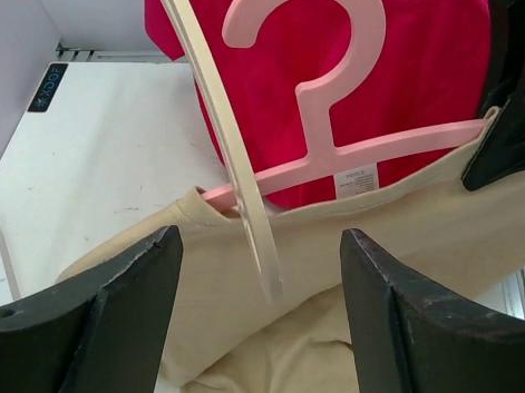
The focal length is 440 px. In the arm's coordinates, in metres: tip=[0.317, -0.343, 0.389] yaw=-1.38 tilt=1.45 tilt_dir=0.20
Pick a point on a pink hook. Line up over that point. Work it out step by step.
Pink hook: at (369, 23)
Where the gripper would land: (270, 278)
Offset right in the picture ≈ 0.050 m
Offset up in the picture ≈ 0.111 m
Picture right, in the arm's axes = (cos(yaw), sin(yaw)) = (cos(-1.38), sin(-1.38)) = (0.190, -0.982)
Picture up, in the arm's axes = (-sin(yaw), cos(yaw)) = (0.982, 0.190)
Move = offset right · picture right + offset up · picture up = 0.050 · (0.190, -0.982) + 0.111 · (0.982, 0.190) = (0.119, -0.028) m
New position = tip + move = (0.317, -0.343) + (0.119, -0.028) = (0.436, -0.371) m
Length of the move = √(0.119² + (-0.028)²) = 0.122 m
Already lined up (within 0.02 m)? 0.122 ≥ 0.02, so no
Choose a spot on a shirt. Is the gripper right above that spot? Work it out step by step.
Shirt: at (395, 241)
Where the gripper would land: (270, 278)
Offset right in the picture ≈ 0.080 m
Offset up in the picture ≈ 0.078 m
Picture right, in the arm's axes = (cos(yaw), sin(yaw)) = (cos(-1.38), sin(-1.38)) = (0.190, -0.982)
Picture up, in the arm's axes = (-sin(yaw), cos(yaw)) = (0.982, 0.190)
Move = offset right · picture right + offset up · picture up = 0.080 · (0.190, -0.982) + 0.078 · (0.982, 0.190) = (0.092, -0.064) m
New position = tip + move = (0.317, -0.343) + (0.092, -0.064) = (0.409, -0.407) m
Length of the move = √(0.092² + (-0.064)²) = 0.112 m
Lined up (within 0.02 m)? 0.112 ≥ 0.02, so no
